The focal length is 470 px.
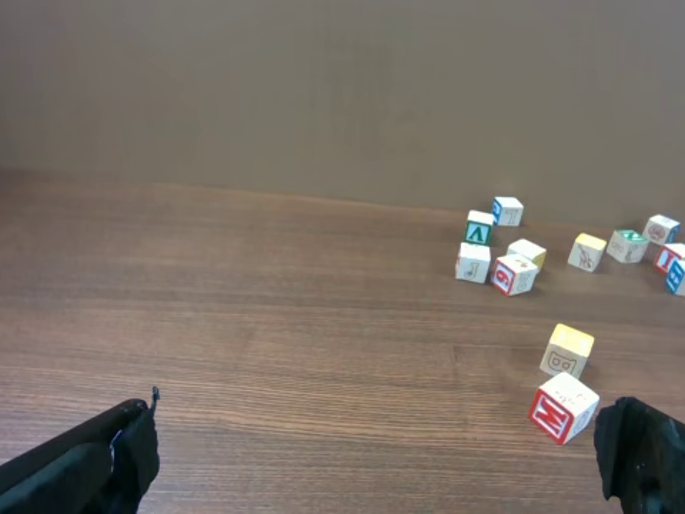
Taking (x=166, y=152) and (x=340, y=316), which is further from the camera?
(x=166, y=152)

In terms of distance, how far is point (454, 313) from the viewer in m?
0.42

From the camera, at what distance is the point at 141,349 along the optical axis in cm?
35.7

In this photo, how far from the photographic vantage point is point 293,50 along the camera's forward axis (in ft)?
1.76

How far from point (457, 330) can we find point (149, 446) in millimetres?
331

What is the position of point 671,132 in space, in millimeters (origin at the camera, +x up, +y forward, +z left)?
(158, 544, -415)

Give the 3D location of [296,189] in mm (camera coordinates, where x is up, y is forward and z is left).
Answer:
(90, 627, 60)

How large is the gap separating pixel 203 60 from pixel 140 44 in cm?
7.1

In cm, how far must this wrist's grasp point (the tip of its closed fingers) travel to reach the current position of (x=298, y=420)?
22.7

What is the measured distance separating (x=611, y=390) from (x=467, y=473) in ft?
0.50

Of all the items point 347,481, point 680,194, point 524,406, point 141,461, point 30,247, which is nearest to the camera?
point 141,461

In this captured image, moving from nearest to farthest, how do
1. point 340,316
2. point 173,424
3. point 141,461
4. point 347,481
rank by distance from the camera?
point 141,461 → point 347,481 → point 173,424 → point 340,316

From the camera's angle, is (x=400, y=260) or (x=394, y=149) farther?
(x=394, y=149)

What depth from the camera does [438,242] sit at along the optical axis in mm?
538

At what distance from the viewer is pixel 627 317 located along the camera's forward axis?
1.405 ft

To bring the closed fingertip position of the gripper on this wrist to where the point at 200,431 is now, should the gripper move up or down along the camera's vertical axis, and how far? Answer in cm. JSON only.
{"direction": "down", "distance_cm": 7.4}

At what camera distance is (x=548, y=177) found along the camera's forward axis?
1.933 ft

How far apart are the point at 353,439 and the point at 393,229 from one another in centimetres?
30.5

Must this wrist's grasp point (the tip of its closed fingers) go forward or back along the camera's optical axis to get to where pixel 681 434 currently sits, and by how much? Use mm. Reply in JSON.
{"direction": "back", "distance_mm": 26}

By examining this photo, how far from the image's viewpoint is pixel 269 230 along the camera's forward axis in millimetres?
534

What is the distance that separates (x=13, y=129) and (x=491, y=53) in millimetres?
594

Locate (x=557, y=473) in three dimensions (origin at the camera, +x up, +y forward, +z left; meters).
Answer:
(-0.136, 0.278, -0.135)

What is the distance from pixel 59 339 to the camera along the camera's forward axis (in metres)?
0.36

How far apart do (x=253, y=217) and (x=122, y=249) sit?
14.3cm

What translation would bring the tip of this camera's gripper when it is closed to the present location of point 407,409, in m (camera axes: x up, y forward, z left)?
(-0.072, 0.224, -0.038)

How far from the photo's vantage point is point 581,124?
55.0cm
